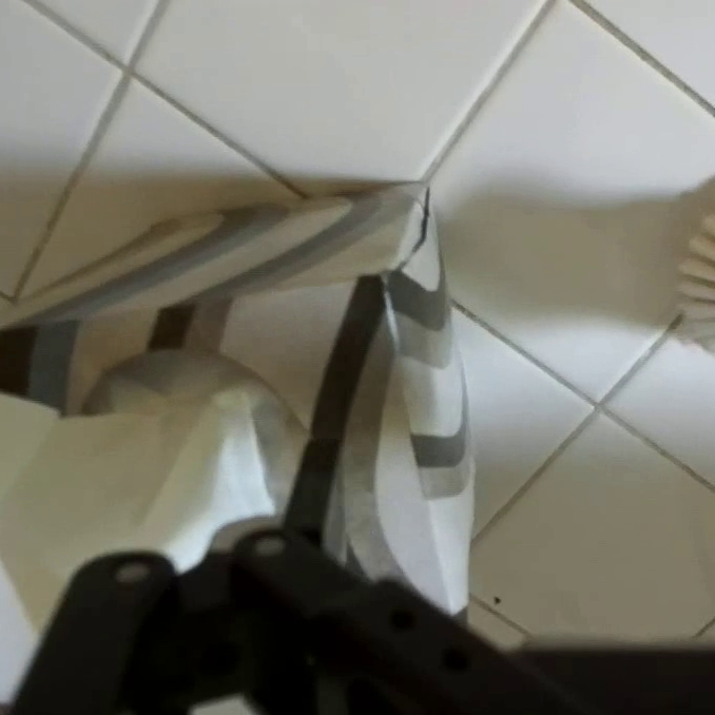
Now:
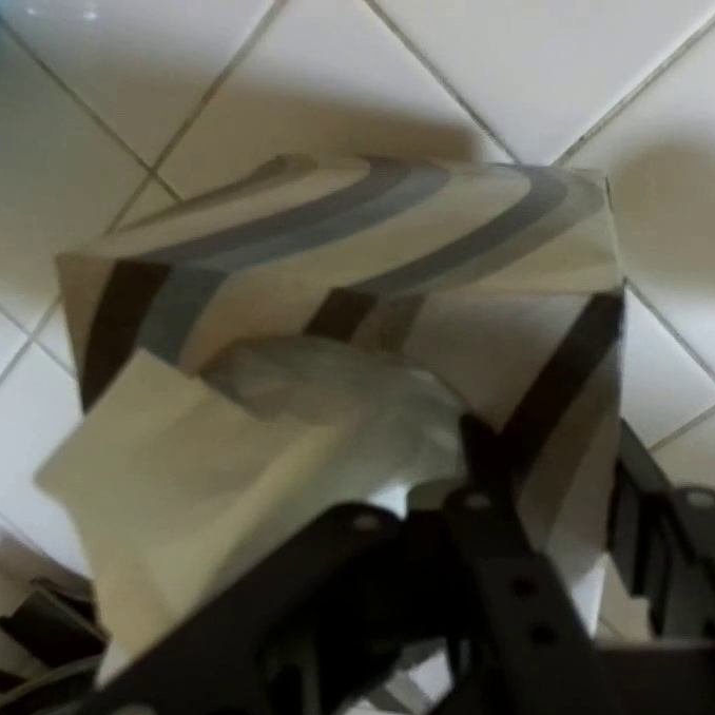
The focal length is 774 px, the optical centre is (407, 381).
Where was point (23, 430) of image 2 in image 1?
out of view
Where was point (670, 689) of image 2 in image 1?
on the gripper
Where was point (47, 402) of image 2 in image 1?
out of view
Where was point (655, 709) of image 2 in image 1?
on the gripper
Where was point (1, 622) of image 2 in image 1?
out of view
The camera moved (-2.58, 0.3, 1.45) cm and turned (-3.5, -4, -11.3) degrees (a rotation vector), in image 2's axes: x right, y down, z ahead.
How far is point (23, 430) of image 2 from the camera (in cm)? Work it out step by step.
Same point in image 1: out of view, so can't triangulate
Depth by eye ≈ 39.7 cm
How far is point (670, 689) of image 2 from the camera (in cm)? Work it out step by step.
Same point in image 1: it moves with the camera, so can't triangulate
Depth by eye ≈ 8.9 cm
